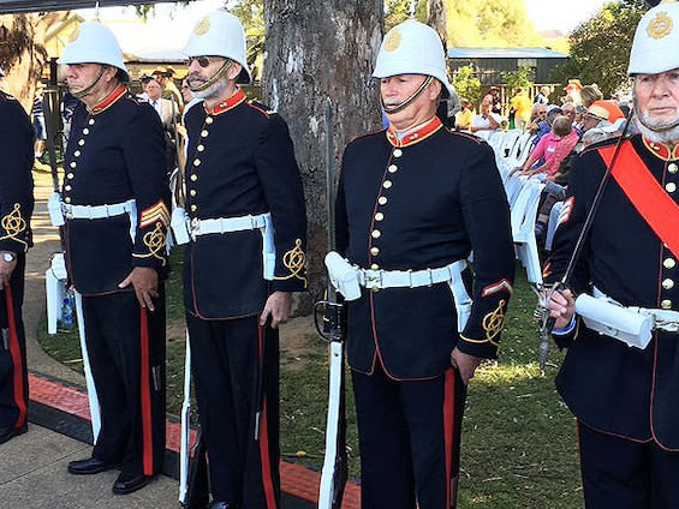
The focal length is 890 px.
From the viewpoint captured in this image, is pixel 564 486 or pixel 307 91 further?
pixel 307 91

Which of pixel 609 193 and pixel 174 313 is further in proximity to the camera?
pixel 174 313

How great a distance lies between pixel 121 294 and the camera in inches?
156

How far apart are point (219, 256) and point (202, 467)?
0.92m

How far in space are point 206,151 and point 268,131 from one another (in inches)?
10.6

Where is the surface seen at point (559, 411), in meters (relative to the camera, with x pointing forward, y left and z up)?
(4.76, -1.20, -0.86)

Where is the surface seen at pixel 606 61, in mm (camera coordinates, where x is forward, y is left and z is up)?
(29616, -9064, 6564)

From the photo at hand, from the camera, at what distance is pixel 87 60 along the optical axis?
12.6ft

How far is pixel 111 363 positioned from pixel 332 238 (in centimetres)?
154

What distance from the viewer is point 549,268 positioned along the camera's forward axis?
2.61 m

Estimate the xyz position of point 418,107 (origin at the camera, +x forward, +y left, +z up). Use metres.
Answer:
(2.86, -0.26, 0.48)

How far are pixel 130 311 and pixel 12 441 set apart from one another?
1.25 metres

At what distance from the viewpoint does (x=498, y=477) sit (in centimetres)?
399

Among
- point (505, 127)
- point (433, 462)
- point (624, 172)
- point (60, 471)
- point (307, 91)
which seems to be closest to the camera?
point (624, 172)

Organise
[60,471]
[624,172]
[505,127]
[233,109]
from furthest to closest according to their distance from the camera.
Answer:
[505,127]
[60,471]
[233,109]
[624,172]

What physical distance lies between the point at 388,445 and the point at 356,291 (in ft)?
1.79

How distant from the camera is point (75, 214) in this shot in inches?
157

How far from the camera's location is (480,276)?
9.10 ft

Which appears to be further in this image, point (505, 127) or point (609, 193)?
point (505, 127)

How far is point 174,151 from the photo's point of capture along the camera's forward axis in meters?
5.37

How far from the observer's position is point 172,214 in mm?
3811

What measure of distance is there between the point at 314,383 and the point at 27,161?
2.05 m

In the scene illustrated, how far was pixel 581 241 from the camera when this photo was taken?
2457 millimetres
